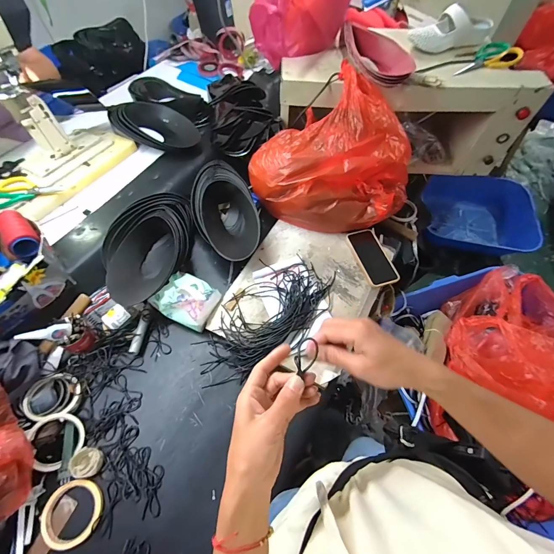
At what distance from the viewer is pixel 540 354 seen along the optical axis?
27.58 inches

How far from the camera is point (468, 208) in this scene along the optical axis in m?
1.812

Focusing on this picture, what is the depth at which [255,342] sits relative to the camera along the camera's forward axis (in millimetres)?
643

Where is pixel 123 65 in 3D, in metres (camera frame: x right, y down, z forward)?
(-0.617, -0.850, 1.219)

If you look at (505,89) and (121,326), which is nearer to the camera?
(121,326)

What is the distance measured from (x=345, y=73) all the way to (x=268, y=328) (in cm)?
63.2

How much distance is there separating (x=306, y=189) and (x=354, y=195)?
118mm

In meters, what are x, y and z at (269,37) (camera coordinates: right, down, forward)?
(-0.020, -0.638, 0.811)

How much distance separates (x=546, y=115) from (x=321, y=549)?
199.4 centimetres

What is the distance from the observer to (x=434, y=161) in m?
0.985

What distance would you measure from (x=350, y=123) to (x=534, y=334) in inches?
25.88

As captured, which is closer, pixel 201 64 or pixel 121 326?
pixel 121 326

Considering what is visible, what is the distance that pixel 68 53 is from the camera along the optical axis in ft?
3.841

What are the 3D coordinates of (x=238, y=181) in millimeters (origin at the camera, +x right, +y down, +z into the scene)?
(-100, -249, 791)

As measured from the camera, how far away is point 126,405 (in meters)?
0.616

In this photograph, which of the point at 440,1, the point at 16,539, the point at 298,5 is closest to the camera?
the point at 16,539

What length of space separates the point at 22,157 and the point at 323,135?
2.804 feet

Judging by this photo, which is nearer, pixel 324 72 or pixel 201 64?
pixel 324 72

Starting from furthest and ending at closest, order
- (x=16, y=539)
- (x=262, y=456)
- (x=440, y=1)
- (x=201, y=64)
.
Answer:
(x=440, y=1) → (x=201, y=64) → (x=16, y=539) → (x=262, y=456)

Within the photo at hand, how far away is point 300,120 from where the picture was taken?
81.3 centimetres

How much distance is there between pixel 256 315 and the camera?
27.21 inches

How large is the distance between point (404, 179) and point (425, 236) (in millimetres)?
886

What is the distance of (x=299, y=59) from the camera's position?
794mm
